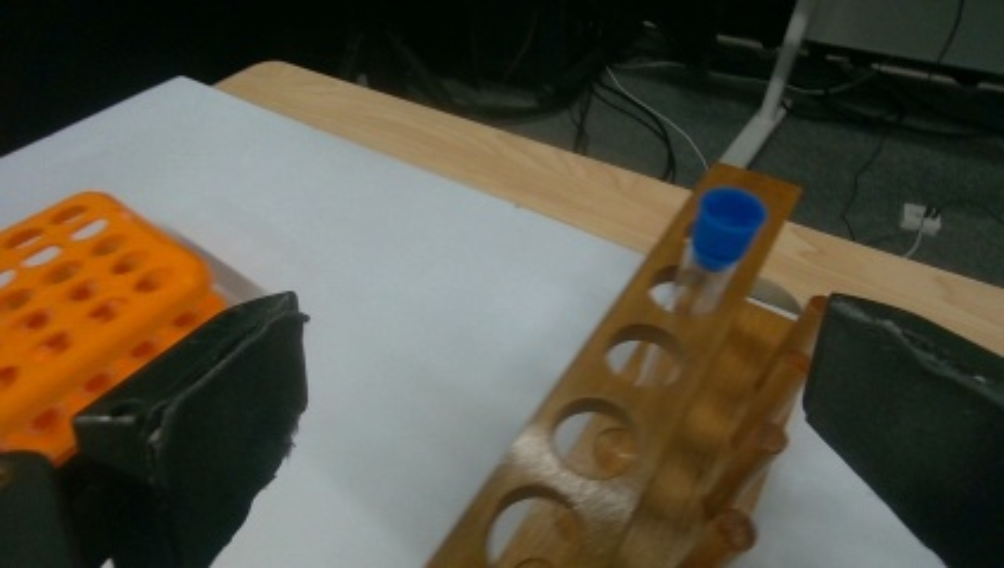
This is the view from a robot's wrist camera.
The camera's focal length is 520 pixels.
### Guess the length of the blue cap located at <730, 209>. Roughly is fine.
0.02 m

